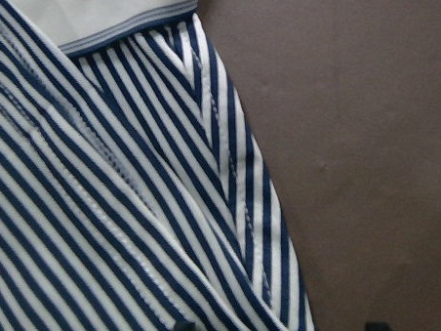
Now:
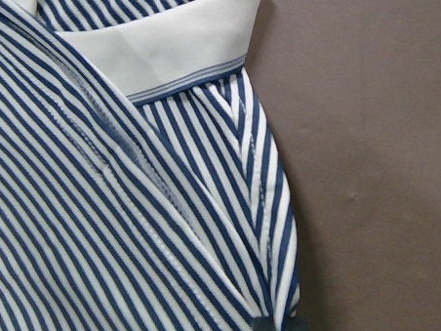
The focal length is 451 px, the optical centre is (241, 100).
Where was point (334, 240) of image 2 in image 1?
[298, 220]
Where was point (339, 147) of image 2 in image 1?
[306, 108]
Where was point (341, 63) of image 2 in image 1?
[311, 9]
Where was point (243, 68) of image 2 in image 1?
[194, 14]
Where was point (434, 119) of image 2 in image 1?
[420, 73]
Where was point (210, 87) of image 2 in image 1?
[155, 36]
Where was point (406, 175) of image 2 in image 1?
[386, 140]
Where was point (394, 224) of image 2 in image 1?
[372, 199]
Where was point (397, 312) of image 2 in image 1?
[375, 308]
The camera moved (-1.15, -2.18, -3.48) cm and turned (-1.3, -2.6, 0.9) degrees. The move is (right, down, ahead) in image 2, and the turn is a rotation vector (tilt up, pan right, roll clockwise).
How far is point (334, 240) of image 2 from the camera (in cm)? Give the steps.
Match in image 1: (298, 220)
Lens distortion: small
Corrected for the turn = (298, 220) rotated by (1.3, 2.6, -0.9) degrees = (320, 209)
Disparity in y = 209 - 240 = -31 px
Pixels from centre = 209 - 100 = 109 px
Depth = (focal length * move down - pixels from centre * move ahead) / disparity = (451 * (-2.18) - 109 * (-3.48)) / (-31) = (-983.18 - (-379.32)) / (-31) = -603.86 / (-31) = 19.5 cm
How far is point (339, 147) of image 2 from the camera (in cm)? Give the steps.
Match in image 1: (306, 108)
Lens distortion: small
Corrected for the turn = (306, 108) rotated by (1.3, 2.6, -0.9) degrees = (327, 97)
Disparity in y = 97 - 147 = -50 px
Pixels from centre = 97 - 100 = -3 px
Depth = (focal length * move down - pixels from centre * move ahead) / disparity = (451 * (-2.18) - (-3) * (-3.48)) / (-50) = (-983.18 - 10.44) / (-50) = -993.62 / (-50) = 19.9 cm
